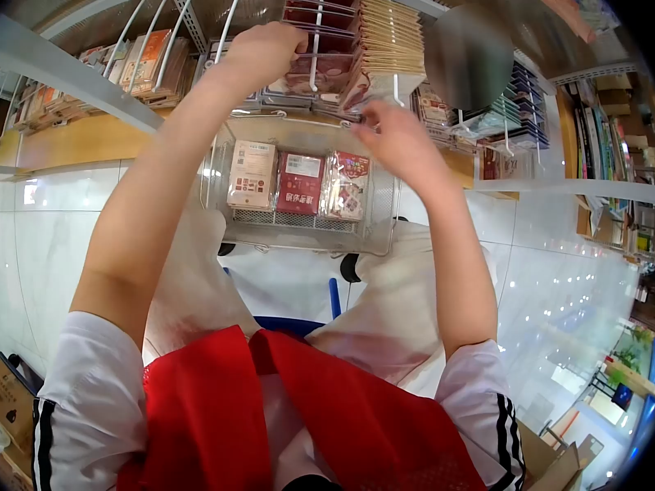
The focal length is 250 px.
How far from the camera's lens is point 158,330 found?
0.235m

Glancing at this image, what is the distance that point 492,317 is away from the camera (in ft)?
0.777

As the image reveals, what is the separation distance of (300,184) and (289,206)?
0.059 meters

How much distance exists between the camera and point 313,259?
744mm

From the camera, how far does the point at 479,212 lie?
0.853 meters

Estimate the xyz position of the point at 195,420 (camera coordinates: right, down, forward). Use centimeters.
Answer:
(-9.1, 12.6, 12.9)

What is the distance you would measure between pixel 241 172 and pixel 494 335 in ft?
1.742

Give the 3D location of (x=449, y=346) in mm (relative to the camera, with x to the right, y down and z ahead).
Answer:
(153, 123, 268)

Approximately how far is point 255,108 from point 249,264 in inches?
16.70

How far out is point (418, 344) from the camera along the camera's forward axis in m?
0.314

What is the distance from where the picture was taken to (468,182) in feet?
2.409

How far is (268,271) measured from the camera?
2.325 ft

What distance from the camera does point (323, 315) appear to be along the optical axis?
77.9 cm

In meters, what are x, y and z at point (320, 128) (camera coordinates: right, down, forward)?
(-0.011, -0.245, 0.490)

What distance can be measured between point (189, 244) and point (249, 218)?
304 mm

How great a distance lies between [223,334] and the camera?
229mm
